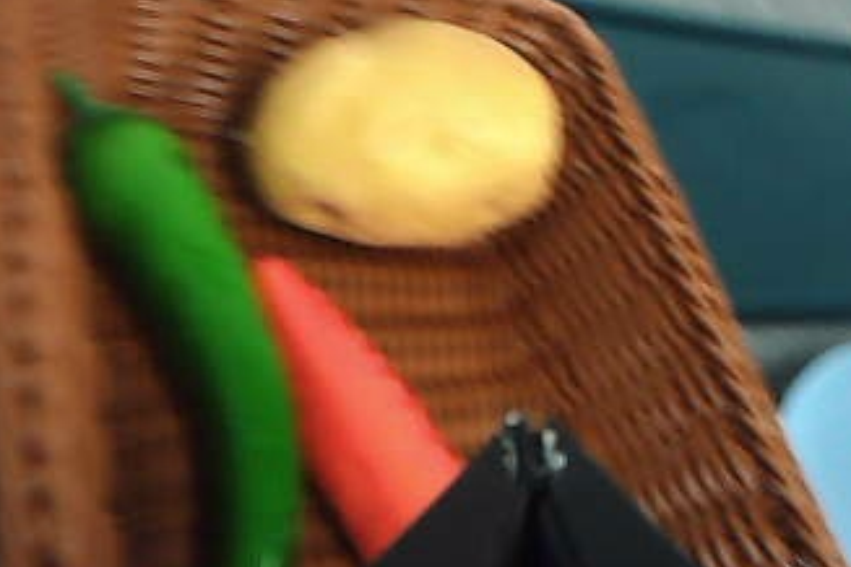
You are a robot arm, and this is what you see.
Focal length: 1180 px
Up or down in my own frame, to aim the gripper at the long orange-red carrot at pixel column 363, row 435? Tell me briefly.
Move the gripper down.
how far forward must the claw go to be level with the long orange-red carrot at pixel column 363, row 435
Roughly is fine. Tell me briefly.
Something like 0.14 m.
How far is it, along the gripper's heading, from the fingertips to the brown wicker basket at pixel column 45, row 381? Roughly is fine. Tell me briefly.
That'd be 0.10 m.
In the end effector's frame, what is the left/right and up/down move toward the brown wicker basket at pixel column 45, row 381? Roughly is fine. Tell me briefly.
It's 0.09 m left and 0.04 m down.
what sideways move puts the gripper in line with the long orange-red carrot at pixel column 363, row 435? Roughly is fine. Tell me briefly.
I'd say 0.04 m left.
